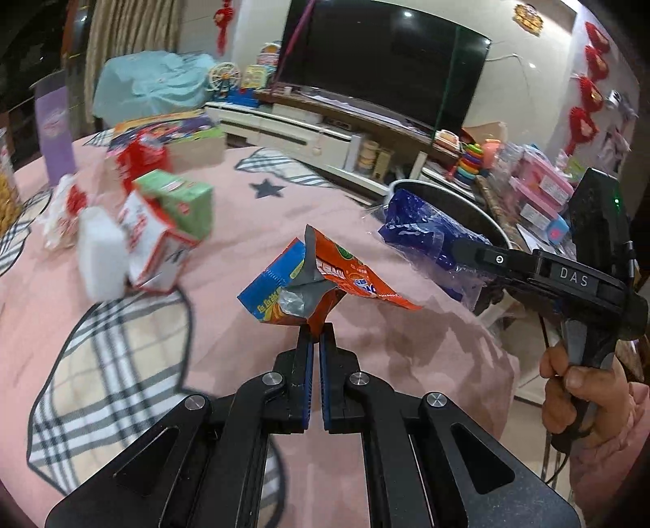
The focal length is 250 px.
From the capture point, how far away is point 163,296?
16.2 cm

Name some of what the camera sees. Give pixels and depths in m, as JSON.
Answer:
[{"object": "orange snack wrapper", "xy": [325, 288], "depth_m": 0.102}, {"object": "pink tablecloth", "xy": [252, 228], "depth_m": 0.240}]

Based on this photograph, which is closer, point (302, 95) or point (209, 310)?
point (209, 310)

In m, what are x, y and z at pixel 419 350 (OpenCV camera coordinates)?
(0.084, 0.065, 0.177)

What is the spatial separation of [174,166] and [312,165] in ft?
4.088

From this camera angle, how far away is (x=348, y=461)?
113 mm

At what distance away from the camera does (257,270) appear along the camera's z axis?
203mm

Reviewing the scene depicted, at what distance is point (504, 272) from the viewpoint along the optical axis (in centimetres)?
12.8

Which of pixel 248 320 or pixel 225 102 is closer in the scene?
pixel 248 320

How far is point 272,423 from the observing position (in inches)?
2.56

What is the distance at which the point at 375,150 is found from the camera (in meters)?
1.246

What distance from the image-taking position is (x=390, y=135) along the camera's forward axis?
3.715 feet

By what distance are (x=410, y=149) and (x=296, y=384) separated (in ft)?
4.758

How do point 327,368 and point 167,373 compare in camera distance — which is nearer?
point 327,368

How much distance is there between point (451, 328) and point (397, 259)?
89 millimetres

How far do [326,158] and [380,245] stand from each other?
4.042 ft

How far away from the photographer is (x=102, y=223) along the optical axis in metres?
0.121

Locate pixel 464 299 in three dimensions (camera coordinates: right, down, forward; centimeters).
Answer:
(12.4, 2.6, 17.6)
